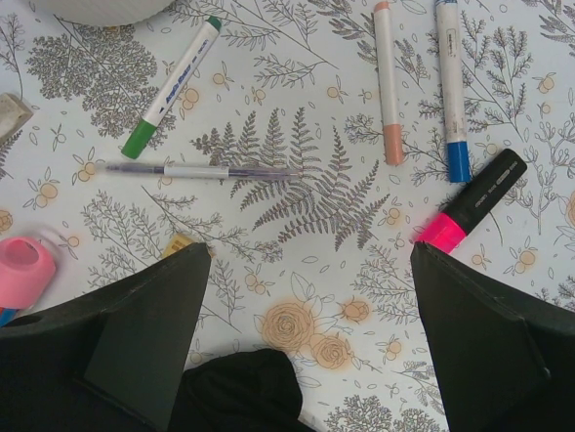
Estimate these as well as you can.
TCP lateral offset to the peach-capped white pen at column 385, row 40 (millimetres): right: 55
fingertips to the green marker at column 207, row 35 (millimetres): 208
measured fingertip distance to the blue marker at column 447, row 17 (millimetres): 230
